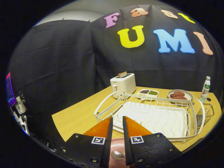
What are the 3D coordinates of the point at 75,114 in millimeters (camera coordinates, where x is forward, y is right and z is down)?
(428, -248, 226)

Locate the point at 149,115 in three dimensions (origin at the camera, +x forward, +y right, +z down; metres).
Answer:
(0.307, 0.180, 0.176)

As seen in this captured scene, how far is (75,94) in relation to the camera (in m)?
0.861

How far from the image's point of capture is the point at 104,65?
3.199 ft

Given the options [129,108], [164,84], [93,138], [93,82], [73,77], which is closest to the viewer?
[93,138]

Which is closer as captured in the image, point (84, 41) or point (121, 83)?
point (121, 83)

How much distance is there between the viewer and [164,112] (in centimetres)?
29.8

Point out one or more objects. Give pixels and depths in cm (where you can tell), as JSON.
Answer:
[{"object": "bottle", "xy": [205, 89]}, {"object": "desk", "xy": [76, 119], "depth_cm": 37.3}, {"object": "white toaster", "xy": [123, 85], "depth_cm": 49.2}, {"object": "spoon", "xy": [117, 155]}, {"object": "white dish rack", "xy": [153, 116], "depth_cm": 29.2}, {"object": "wire basket", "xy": [207, 115]}]

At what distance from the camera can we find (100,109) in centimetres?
45.2

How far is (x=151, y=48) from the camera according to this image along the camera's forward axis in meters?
0.575

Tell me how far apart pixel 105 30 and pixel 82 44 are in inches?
15.23

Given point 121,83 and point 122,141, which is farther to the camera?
point 121,83

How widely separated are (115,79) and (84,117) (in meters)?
0.346

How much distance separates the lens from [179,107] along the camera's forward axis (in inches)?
11.42

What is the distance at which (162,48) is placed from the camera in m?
0.511

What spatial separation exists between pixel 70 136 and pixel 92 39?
48.17 inches

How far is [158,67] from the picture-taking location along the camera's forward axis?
59.4 centimetres

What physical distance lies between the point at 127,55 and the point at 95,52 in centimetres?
50.3
